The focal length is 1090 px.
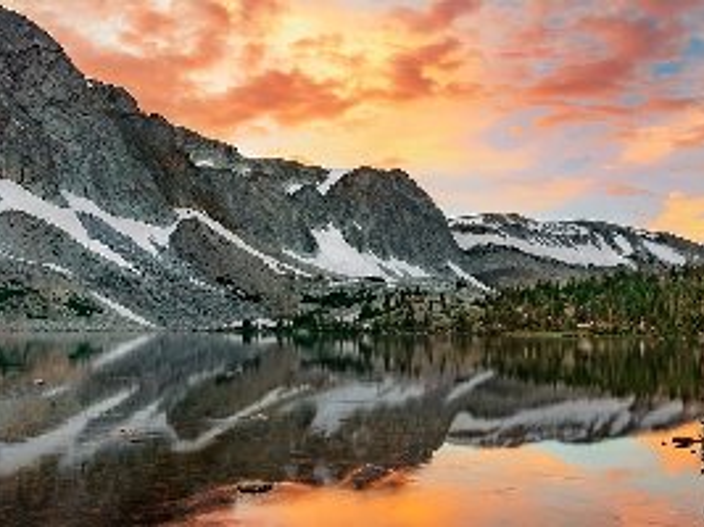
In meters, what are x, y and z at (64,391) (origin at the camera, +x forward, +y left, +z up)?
(74.66, 20.12, -8.95)

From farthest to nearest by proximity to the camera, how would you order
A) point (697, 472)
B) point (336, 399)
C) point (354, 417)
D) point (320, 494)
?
1. point (336, 399)
2. point (354, 417)
3. point (697, 472)
4. point (320, 494)

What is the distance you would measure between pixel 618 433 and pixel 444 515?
27608 mm

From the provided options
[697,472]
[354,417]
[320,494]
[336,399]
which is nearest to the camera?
[320,494]

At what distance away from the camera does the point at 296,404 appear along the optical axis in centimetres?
6908

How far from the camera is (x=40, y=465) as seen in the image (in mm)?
38392

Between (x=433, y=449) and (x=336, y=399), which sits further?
(x=336, y=399)

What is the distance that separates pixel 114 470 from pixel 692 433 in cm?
3182

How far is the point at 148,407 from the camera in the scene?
64.4 meters

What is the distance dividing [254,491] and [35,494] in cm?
677

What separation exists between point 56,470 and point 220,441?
1148 centimetres

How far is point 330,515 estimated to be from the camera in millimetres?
30719

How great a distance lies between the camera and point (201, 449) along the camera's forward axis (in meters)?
44.6

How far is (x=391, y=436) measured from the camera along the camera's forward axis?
5242 cm

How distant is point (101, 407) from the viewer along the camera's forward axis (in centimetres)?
6394

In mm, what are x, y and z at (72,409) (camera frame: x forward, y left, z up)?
(61431, 16089, -8426)

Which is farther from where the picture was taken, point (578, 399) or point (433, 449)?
point (578, 399)

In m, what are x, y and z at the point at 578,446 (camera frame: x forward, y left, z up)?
(50.77, -10.29, -8.38)

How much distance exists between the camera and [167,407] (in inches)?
2543

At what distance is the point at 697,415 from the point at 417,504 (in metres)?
39.2

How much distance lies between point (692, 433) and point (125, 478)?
32362 mm

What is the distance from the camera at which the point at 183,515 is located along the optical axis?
2952 cm

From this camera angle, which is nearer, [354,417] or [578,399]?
[354,417]
